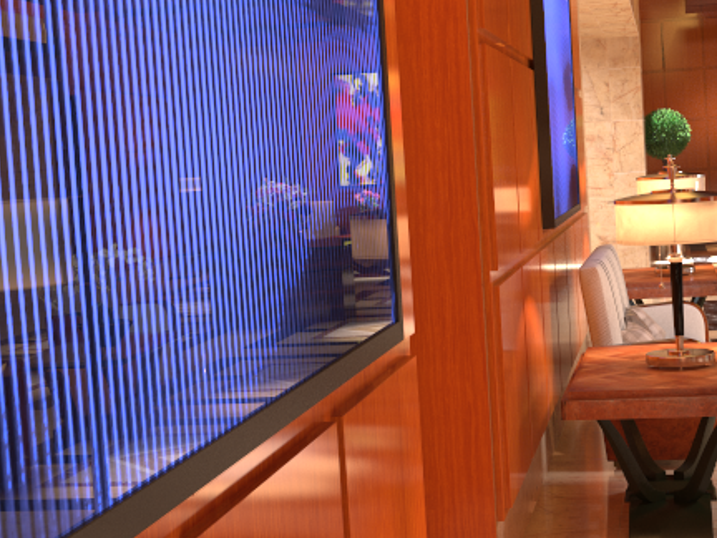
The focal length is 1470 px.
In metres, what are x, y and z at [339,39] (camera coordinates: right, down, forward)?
(-0.03, -0.38, 2.40)

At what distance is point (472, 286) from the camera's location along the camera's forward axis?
15.8ft

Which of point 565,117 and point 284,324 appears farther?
point 565,117

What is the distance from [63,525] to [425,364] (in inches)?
143

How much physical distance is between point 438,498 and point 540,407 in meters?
1.31

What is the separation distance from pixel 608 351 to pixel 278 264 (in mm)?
4505

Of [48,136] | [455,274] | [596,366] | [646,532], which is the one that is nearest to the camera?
[48,136]

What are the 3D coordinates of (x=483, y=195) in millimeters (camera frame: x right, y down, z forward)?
(412, -242, 4812)

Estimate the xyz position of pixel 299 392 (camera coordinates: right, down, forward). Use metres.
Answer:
(-0.08, 0.17, 2.02)

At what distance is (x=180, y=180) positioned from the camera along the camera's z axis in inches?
62.7

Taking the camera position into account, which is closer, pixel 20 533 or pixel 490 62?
pixel 20 533

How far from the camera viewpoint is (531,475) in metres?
6.10

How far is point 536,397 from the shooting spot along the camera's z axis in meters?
5.97

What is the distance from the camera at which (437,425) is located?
4875mm

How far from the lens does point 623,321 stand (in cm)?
727

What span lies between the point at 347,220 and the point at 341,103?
19cm

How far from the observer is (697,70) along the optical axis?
76.1 ft

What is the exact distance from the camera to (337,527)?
246 centimetres

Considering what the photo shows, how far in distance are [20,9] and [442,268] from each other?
3.65 m

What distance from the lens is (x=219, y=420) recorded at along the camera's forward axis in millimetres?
1691

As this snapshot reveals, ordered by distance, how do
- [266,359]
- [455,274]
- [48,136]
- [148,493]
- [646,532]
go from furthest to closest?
[646,532]
[455,274]
[266,359]
[148,493]
[48,136]

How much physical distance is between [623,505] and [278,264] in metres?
4.36

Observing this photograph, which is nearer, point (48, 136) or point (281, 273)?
point (48, 136)
